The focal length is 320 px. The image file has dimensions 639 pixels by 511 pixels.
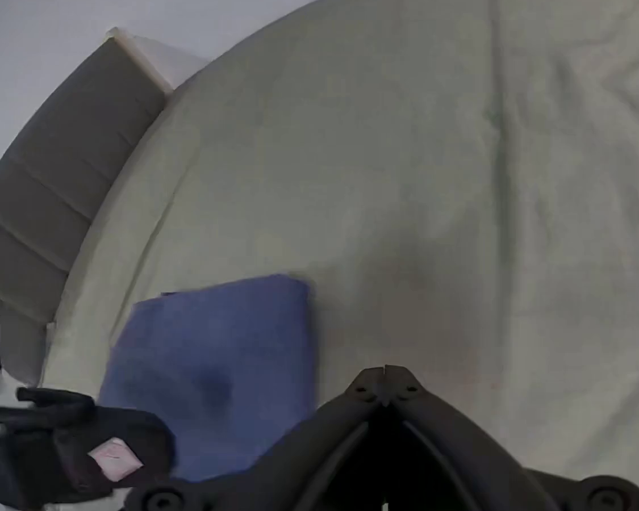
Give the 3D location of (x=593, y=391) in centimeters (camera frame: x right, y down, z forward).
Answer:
(13.8, 7.6, 11.6)

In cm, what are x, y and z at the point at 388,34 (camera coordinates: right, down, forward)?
(9.2, -34.0, 41.3)

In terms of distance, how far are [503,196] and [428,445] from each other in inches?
7.49

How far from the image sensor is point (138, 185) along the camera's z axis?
2.161ft

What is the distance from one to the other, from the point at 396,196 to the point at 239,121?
36.3cm

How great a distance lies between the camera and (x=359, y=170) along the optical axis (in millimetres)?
289

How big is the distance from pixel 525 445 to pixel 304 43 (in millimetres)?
708

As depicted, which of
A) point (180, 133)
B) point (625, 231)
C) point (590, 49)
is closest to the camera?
point (625, 231)

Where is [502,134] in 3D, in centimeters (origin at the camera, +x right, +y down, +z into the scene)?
(14.6, -9.9, 22.1)

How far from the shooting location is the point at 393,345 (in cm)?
19.5

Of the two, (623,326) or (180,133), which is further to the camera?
(180,133)

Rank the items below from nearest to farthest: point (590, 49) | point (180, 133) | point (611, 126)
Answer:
1. point (611, 126)
2. point (590, 49)
3. point (180, 133)

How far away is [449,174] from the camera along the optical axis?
0.232 meters

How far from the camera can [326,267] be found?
0.836 ft

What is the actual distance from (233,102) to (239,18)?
594 mm

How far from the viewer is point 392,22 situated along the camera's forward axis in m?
0.431

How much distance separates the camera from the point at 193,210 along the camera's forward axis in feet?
1.405

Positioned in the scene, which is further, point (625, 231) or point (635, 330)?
point (625, 231)

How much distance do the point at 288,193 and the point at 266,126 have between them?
169mm

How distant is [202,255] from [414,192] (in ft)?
0.810

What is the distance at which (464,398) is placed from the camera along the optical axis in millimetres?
156

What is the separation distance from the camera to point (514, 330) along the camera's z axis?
0.157 meters

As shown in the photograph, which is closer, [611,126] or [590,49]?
[611,126]
